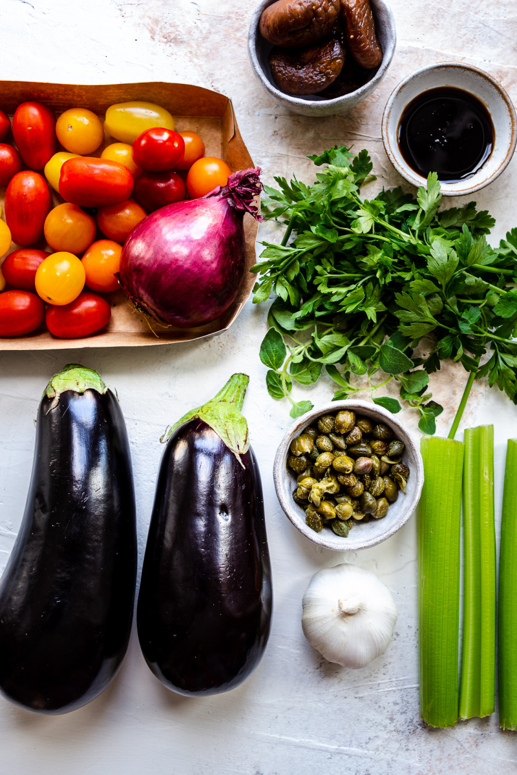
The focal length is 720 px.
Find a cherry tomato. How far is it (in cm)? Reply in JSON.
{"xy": [94, 181], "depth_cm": 41.7}
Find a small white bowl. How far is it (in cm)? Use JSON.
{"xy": [358, 529], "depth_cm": 43.0}
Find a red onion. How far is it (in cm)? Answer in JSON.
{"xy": [190, 254], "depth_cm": 41.6}
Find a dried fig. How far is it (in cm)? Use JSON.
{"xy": [307, 67], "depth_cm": 42.1}
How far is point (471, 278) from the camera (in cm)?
41.8
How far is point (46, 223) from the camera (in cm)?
43.5
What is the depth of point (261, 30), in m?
0.421
